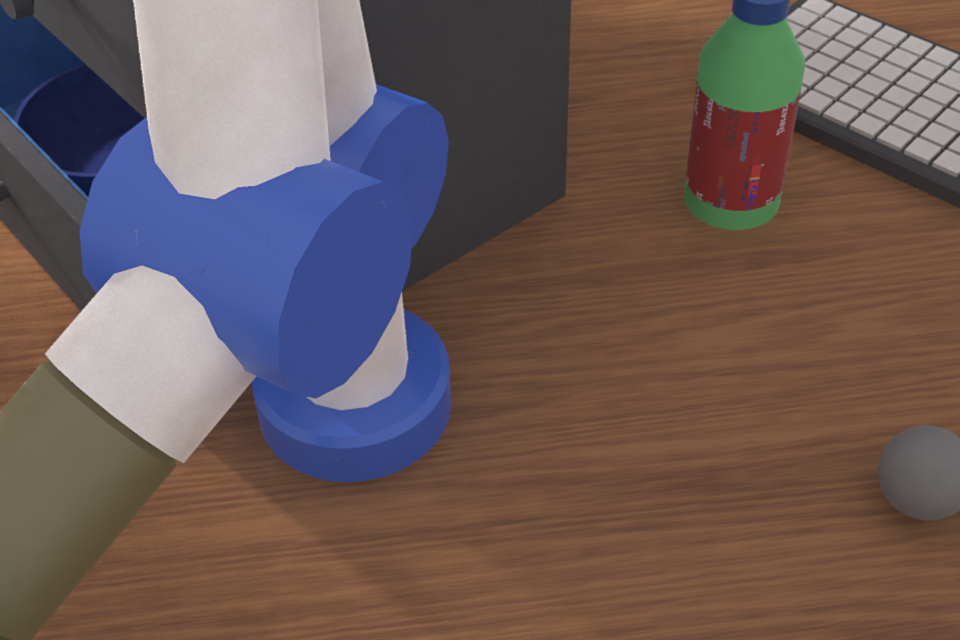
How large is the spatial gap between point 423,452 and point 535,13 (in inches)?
9.38

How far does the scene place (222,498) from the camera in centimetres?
65.9

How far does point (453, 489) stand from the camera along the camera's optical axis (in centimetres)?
65.9

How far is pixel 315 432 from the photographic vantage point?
2.106ft

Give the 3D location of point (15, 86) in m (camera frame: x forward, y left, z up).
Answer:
(0.866, 0.305, 0.153)

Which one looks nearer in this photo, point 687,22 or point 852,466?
point 852,466

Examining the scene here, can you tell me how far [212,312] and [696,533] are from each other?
0.307m

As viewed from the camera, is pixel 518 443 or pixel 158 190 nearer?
pixel 158 190

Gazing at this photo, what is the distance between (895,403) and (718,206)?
0.525ft

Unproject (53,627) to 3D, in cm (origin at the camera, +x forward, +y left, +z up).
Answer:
(61.0, 19.7, -14.2)

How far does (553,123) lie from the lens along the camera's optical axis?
763mm

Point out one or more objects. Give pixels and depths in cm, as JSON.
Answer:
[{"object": "ball", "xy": [922, 472], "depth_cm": 61.1}]

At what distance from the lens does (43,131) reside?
0.819m

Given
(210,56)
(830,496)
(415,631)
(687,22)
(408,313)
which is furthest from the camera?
(687,22)

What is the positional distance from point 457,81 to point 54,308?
26.8 cm

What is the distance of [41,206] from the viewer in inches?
27.08

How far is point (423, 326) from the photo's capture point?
68.9 cm

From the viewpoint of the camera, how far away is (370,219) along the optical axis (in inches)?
17.06
